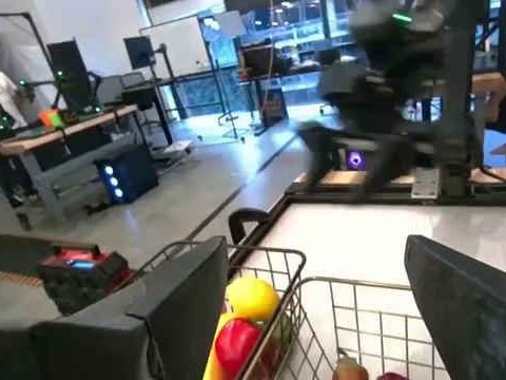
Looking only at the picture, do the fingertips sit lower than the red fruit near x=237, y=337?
No
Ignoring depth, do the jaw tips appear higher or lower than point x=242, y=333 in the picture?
Higher
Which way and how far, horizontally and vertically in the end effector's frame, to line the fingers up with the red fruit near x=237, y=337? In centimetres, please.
Left by 6.3 centimetres, then down by 21.9 centimetres
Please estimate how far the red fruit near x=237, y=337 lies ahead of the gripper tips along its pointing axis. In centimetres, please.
19.9 centimetres
